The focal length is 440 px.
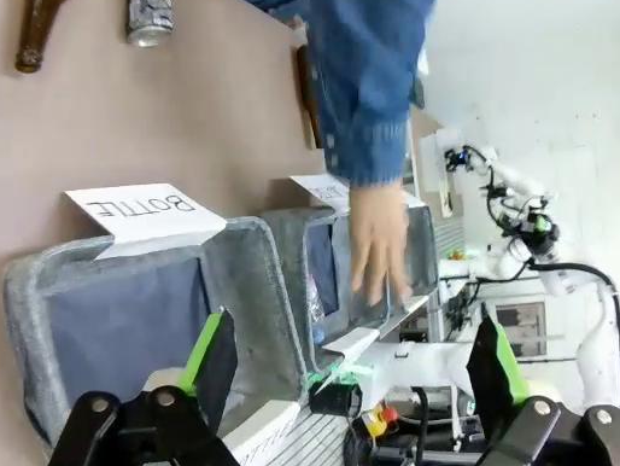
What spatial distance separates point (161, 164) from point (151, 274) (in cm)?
12.5

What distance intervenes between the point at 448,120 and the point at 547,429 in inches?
149.81

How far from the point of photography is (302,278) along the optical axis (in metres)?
0.546

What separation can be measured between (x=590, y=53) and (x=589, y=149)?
0.809 m

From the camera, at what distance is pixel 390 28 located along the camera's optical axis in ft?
1.381

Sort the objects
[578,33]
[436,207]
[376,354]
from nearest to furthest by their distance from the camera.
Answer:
[376,354] → [436,207] → [578,33]

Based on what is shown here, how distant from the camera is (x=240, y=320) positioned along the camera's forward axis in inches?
20.50

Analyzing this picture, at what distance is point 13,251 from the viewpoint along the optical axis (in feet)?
1.034

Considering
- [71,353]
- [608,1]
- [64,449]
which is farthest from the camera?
[608,1]

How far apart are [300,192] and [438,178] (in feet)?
5.480

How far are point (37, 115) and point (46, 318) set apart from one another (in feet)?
0.600

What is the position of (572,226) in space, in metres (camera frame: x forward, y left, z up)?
(3.102, -2.116, 0.043)

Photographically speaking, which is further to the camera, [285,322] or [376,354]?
[376,354]

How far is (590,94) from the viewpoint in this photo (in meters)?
2.912

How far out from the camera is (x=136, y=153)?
1.461ft

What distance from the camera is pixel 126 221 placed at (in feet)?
1.148

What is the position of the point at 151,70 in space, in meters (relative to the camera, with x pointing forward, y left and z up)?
(0.464, 0.186, 0.188)

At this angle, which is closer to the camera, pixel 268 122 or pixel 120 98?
pixel 120 98

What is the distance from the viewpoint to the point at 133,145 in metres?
0.441

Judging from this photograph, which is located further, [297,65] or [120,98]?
[297,65]

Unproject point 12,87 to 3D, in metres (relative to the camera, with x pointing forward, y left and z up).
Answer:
(0.314, 0.268, 0.128)

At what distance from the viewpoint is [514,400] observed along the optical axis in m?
0.103

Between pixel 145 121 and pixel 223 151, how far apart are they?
13.6cm
